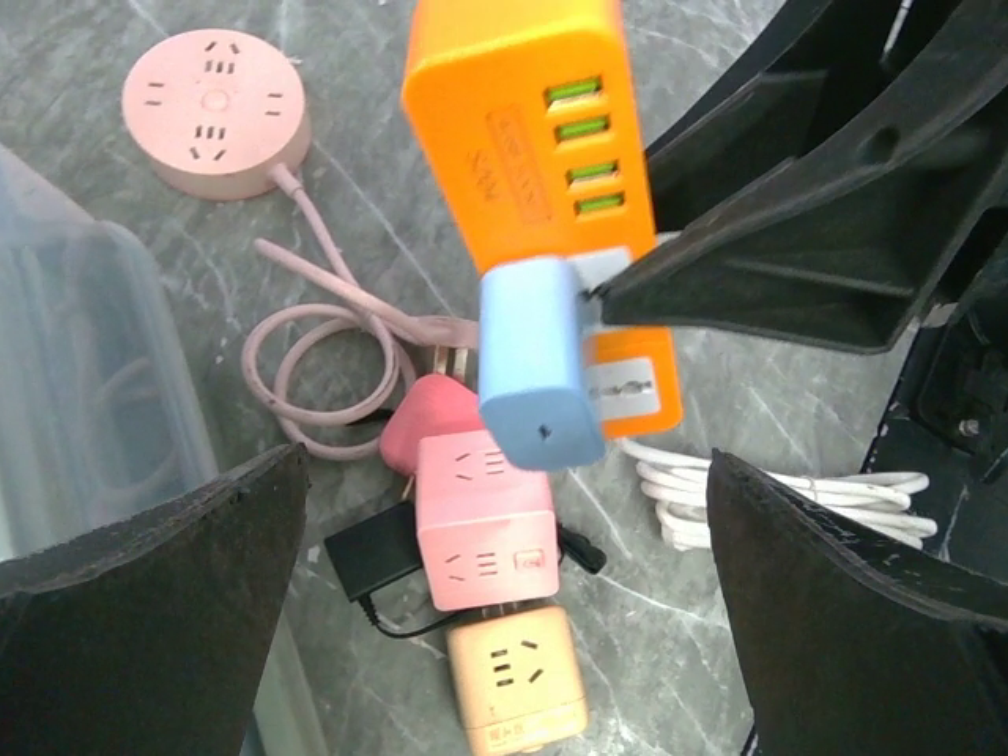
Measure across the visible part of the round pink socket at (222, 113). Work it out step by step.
Physical span ≈ 10.0 cm
Opposite edges: (128, 129), (306, 100)
Span in the image = √((306 − 128)² + (129 − 100)²) = 180 px
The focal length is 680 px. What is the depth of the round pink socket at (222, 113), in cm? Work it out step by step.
Distance = focal length × physical span / span in the image = 680 × 10.0 / 180 = 37.8 cm
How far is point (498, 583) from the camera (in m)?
0.309
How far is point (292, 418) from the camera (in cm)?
33.1
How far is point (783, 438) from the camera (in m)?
0.423
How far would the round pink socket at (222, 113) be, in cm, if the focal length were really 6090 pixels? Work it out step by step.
Distance = focal length × physical span / span in the image = 6090 × 10.0 / 180 = 338.3 cm
